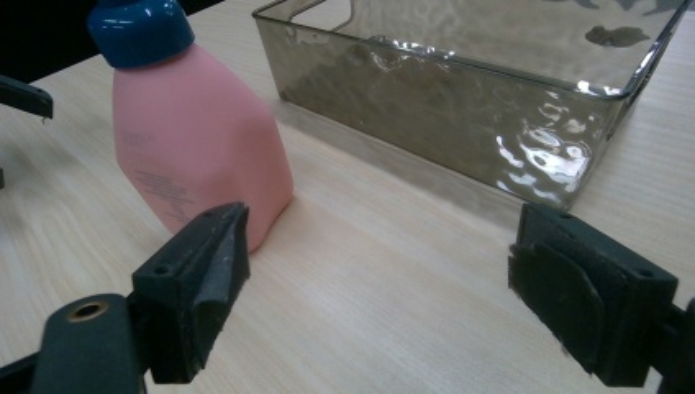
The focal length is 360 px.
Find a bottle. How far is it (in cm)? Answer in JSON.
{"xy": [200, 158], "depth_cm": 16.3}
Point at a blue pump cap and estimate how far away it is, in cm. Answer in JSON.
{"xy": [141, 32], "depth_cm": 13.9}
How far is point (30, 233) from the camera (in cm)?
25.4
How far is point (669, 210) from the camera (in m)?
0.198
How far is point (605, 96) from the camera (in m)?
0.150
